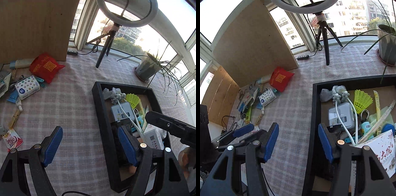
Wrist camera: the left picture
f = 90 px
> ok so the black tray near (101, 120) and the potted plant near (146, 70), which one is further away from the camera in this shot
the potted plant
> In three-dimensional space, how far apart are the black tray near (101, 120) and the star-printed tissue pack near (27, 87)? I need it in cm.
23.2 cm
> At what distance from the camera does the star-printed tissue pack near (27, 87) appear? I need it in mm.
205 mm
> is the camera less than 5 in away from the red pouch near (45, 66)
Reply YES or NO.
NO
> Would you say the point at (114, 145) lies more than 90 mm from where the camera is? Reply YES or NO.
YES
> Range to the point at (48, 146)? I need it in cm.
6.7 cm
